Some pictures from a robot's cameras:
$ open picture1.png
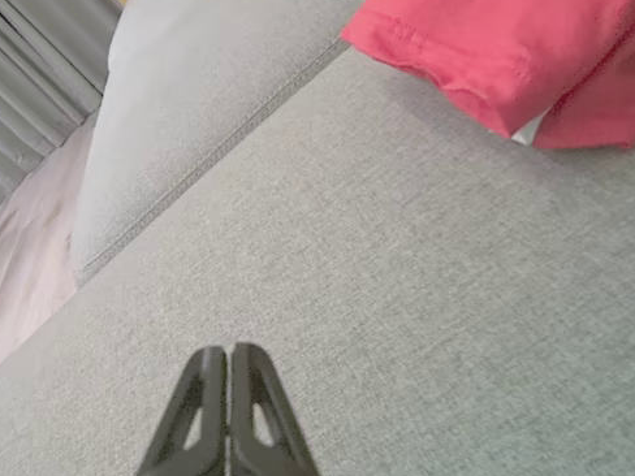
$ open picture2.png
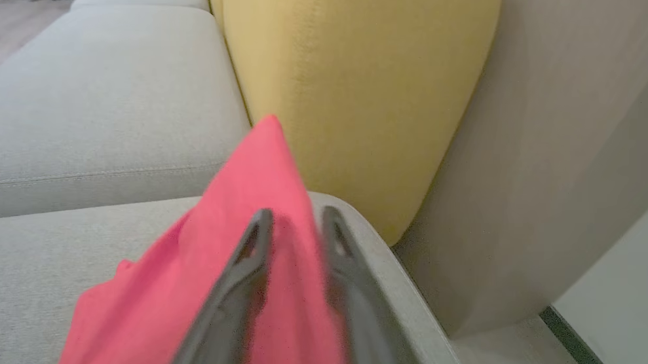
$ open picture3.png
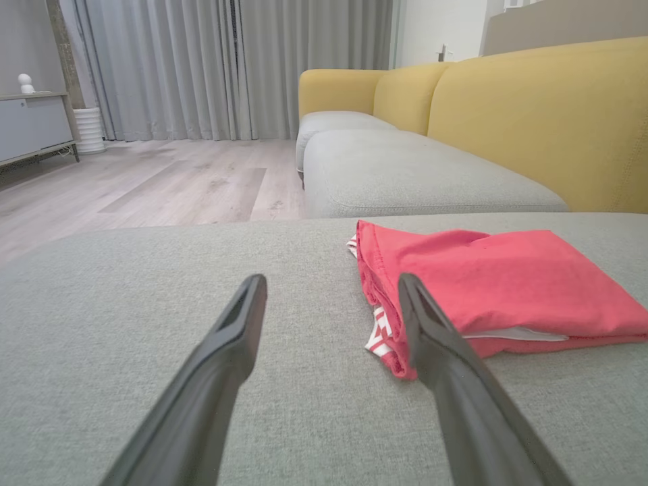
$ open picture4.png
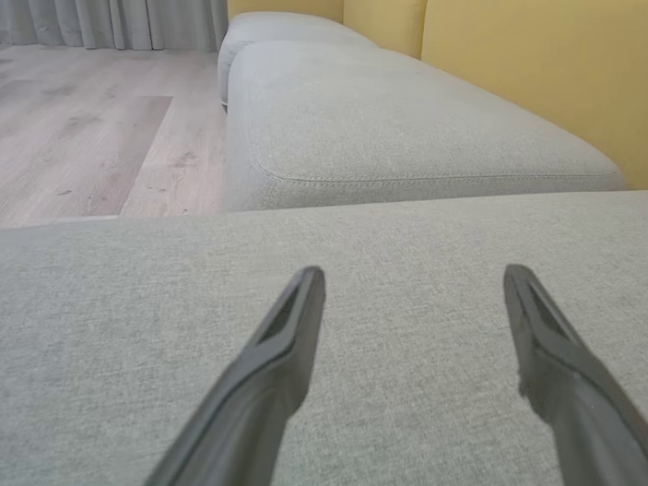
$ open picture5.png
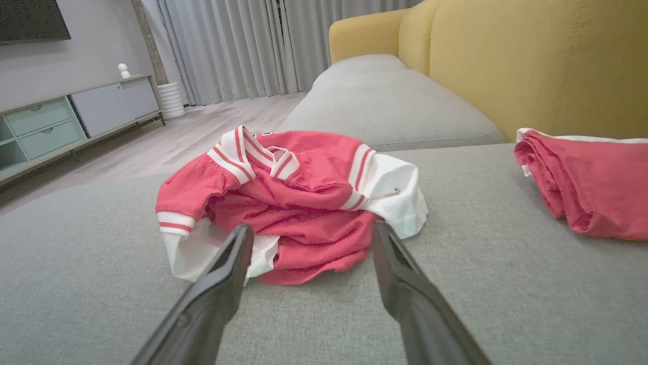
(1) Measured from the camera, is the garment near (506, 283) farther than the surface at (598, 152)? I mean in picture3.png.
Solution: No.
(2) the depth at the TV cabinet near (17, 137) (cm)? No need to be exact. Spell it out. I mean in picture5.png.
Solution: One hundred sixty-one centimetres.
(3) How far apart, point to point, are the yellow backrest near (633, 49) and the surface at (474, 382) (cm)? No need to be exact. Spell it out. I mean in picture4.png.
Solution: Seventy centimetres.
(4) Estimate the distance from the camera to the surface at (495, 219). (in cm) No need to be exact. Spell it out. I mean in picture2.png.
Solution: Fifty-three centimetres.
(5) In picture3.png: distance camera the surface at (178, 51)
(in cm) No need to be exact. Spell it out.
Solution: Three hundred twenty-three centimetres.
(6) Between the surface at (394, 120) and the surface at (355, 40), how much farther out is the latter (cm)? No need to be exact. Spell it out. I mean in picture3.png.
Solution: One hundred twenty-two centimetres.
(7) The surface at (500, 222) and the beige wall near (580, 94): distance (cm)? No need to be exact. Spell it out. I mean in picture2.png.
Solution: Twenty-one centimetres.
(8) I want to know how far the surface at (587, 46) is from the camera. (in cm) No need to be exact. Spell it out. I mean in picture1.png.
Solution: Twenty centimetres.
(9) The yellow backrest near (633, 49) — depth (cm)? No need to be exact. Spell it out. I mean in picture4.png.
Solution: Sixty-two centimetres.
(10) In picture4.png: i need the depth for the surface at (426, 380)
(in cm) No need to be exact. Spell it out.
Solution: Eighteen centimetres.
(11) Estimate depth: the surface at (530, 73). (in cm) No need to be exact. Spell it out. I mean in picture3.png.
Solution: Ninety-one centimetres.
